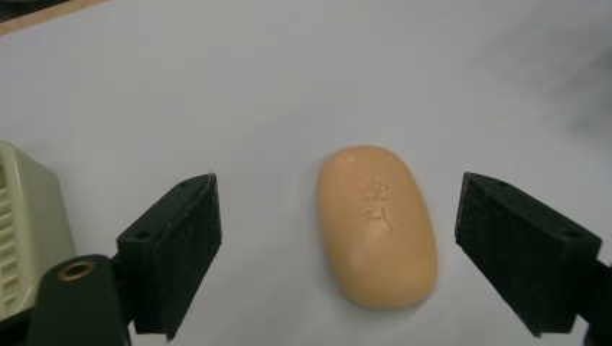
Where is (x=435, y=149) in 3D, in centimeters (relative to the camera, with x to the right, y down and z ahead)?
(8.6, -1.5, 20.6)

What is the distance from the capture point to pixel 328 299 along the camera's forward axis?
0.156m

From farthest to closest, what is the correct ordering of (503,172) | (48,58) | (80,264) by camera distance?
(48,58) > (503,172) > (80,264)

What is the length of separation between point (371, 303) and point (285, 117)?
13.7cm

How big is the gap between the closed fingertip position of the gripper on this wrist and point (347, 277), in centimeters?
5.5

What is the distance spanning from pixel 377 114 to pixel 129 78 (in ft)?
0.655

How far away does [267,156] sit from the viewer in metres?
0.206

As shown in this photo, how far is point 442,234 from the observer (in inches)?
6.83

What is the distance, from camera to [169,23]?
294 millimetres

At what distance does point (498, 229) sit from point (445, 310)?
9.2 cm

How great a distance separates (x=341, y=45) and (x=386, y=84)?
59 mm

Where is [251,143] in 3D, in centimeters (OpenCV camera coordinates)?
(-3.6, -2.0, 21.3)

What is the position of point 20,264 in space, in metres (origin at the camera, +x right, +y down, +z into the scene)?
(-0.126, 0.041, 0.138)

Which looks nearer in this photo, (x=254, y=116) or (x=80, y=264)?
(x=80, y=264)

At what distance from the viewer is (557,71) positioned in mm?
245

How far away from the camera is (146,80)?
9.87 inches

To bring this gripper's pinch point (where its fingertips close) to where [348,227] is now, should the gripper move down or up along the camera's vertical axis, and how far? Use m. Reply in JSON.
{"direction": "down", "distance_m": 0.020}

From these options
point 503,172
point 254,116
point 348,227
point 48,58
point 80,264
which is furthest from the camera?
point 48,58

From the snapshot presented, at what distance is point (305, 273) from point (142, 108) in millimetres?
173

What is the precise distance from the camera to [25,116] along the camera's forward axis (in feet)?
0.758

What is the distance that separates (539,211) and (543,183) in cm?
14.8

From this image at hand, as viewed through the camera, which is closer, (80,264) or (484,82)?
(80,264)

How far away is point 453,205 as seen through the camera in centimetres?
18.3

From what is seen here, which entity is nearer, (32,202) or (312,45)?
(32,202)

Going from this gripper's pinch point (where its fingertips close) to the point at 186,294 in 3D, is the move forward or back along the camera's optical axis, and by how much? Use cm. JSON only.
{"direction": "back", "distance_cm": 3.7}

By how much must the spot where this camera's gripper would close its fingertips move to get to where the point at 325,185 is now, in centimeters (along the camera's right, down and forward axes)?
(0.1, 0.0, 5.8)

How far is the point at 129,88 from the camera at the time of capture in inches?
9.66
